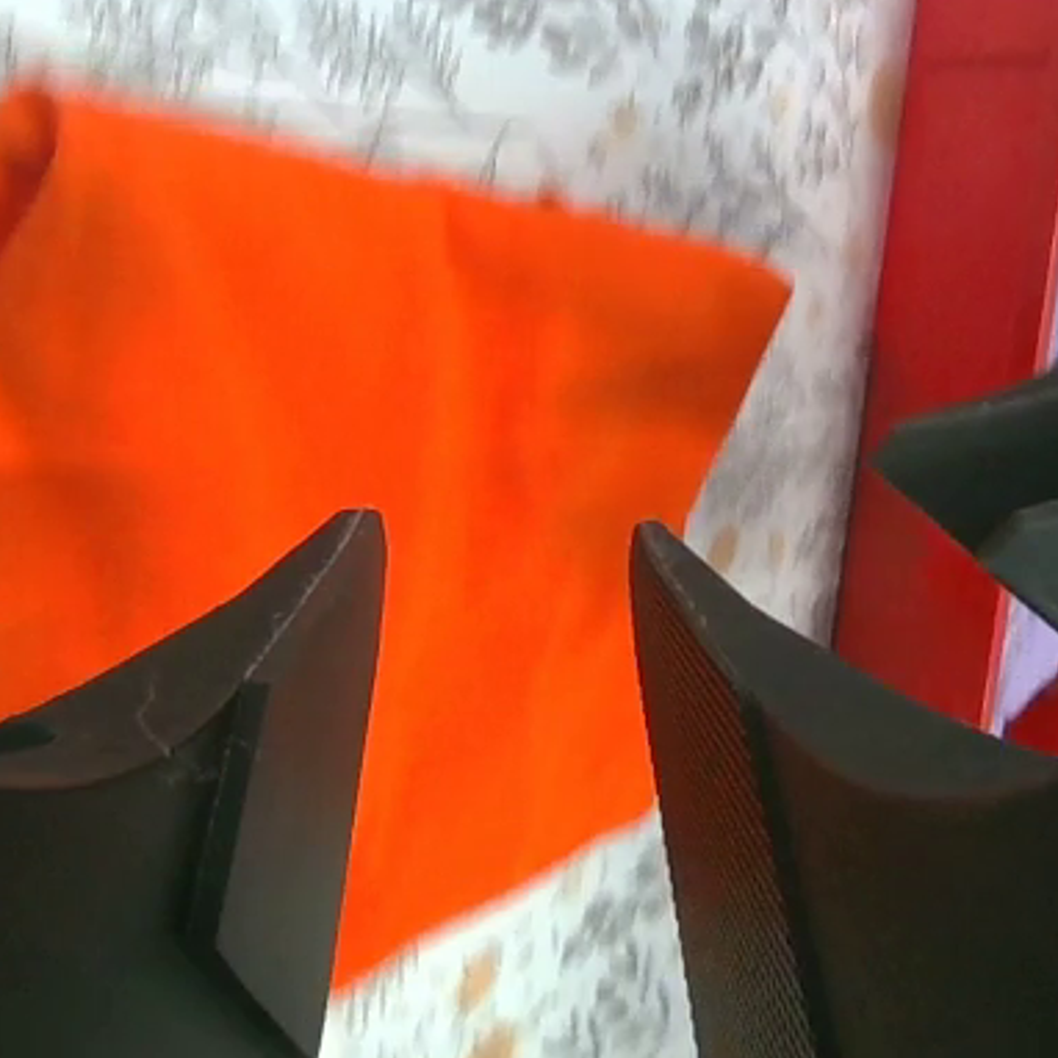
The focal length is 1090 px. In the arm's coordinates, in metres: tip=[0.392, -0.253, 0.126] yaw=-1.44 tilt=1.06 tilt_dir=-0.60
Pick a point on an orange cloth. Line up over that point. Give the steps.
Orange cloth: pixel (106, 347)
Where the gripper would land: (166, 461)
Gap right in the picture ~ -0.009 m
Gap up in the picture ~ 0.021 m
Picture right, in the arm's axes = (cos(yaw), sin(yaw)) = (cos(-1.44), sin(-1.44)) = (0.130, -0.991)
Picture up, in the arm's axes = (-sin(yaw), cos(yaw)) = (0.991, 0.130)
Move = gap right * picture right + gap up * picture up = -0.009 * (0.130, -0.991) + 0.021 * (0.991, 0.130) = (0.020, 0.012) m
New position = tip + move = (0.392, -0.253) + (0.020, 0.012) = (0.412, -0.241) m
Distance to move = sqrt(0.020**2 + 0.012**2) = 0.023 m
Already lined up (within 0.02 m)? 0.023 >= 0.02, so no
